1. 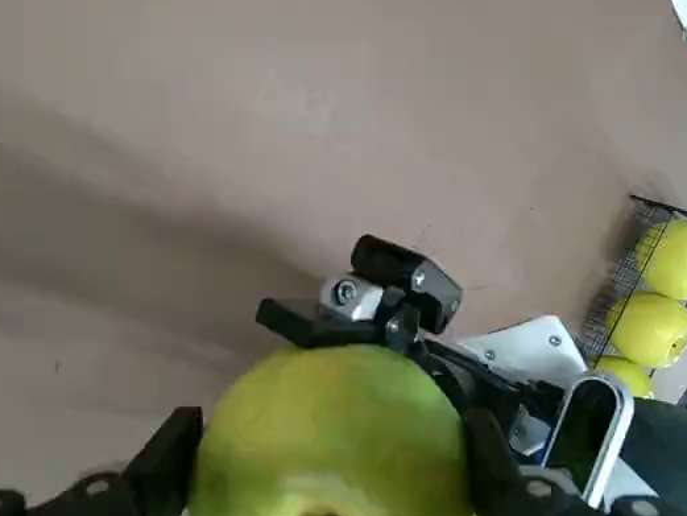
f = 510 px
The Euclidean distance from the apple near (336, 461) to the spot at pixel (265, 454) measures 1.7 cm.
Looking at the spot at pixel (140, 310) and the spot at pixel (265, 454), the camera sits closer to the spot at pixel (265, 454).
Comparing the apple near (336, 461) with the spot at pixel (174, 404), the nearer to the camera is the apple near (336, 461).
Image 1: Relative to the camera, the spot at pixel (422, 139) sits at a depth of 49.3 cm.
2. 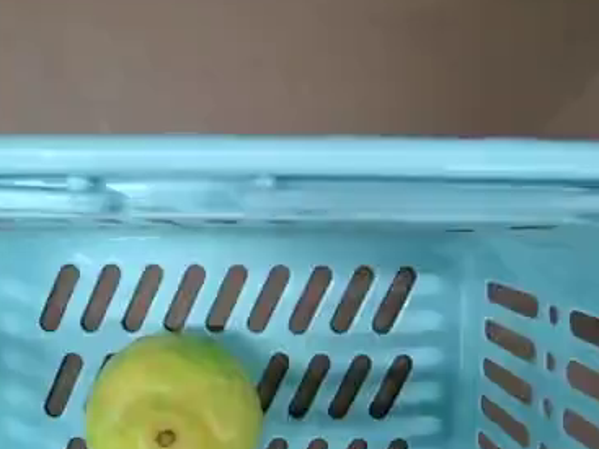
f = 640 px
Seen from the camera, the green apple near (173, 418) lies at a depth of 26.6 cm.
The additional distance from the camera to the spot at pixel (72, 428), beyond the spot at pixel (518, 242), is 7.0 cm.
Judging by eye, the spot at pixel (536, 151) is 14.9 cm from the camera.
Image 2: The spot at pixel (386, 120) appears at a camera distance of 32.8 cm.
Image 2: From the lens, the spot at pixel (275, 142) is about 14.9 cm away.
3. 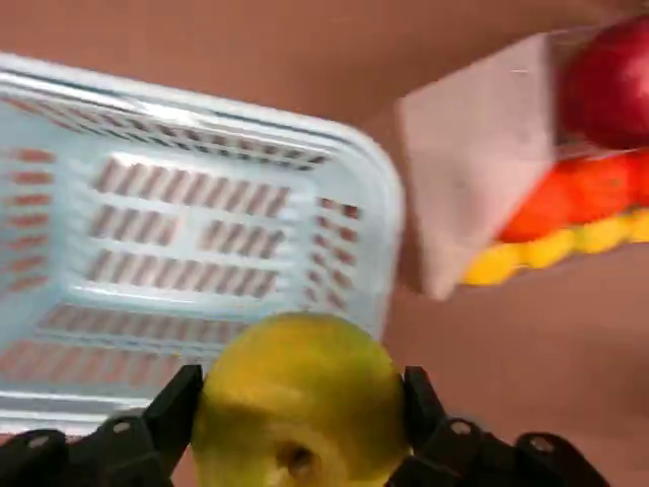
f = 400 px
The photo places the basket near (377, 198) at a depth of 24.9 cm.
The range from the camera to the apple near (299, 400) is 11.7 cm.
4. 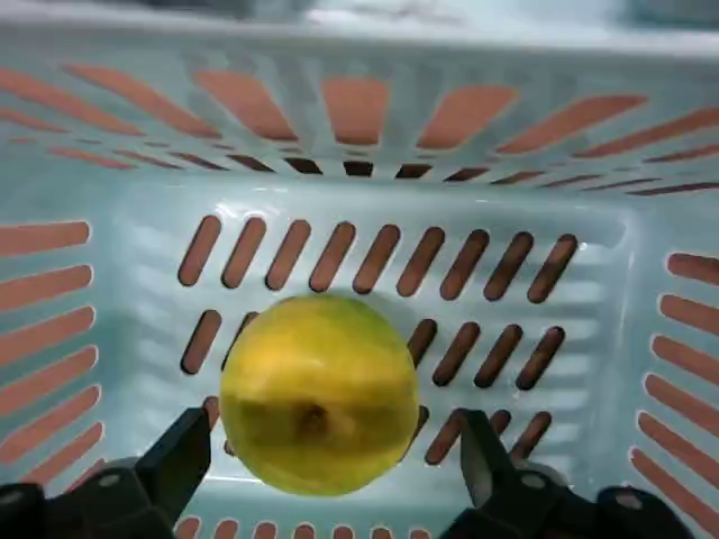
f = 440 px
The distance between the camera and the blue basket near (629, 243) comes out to 21.0 cm.
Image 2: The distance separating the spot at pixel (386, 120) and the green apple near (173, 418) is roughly 17.8 cm.
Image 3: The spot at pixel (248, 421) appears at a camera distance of 11.8 cm.
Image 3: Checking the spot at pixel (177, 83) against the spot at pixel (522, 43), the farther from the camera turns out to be the spot at pixel (177, 83).
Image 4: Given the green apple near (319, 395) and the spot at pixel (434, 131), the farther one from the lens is the green apple near (319, 395).
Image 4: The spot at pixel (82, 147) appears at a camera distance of 13.3 cm.
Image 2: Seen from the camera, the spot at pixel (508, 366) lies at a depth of 28.7 cm.
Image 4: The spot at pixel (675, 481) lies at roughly 18.7 cm from the camera.
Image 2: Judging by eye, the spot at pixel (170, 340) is 28.9 cm from the camera.
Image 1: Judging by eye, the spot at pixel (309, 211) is 46.2 cm from the camera.
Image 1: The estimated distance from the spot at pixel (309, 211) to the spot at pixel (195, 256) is 10.6 cm.
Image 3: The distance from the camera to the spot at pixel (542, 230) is 32.5 cm.
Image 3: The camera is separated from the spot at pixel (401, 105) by 40.4 cm.
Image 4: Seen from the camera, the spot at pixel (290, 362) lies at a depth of 15.9 cm.
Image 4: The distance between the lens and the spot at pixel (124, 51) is 5.8 cm.
